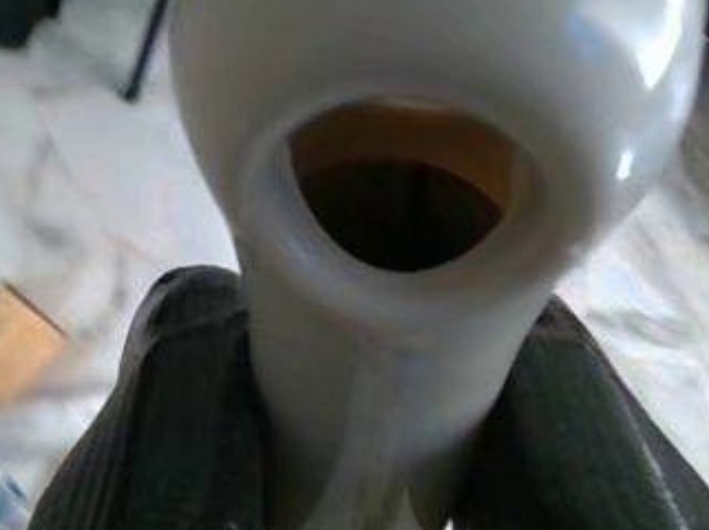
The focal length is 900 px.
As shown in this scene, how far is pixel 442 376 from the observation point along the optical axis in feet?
0.215

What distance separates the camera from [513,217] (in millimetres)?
61

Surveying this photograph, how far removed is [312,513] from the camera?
82 millimetres

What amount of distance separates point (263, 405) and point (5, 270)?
0.929 meters

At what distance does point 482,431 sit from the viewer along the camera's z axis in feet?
0.256

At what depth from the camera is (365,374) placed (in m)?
0.065

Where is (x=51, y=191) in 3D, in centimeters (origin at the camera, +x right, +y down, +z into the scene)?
(-35.6, -8.8, 102.5)

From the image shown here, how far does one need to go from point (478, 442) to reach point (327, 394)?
1.7 cm

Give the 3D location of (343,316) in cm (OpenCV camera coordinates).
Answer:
(-0.1, 0.4, 6.1)

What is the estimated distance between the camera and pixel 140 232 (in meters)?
1.079

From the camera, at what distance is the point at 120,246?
1.047m

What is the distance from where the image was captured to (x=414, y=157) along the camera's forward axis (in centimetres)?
6.3

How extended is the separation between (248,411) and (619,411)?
0.030 meters

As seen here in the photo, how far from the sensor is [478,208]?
6.4 centimetres

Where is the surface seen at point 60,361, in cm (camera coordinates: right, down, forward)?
(-30.6, 10.0, 90.8)
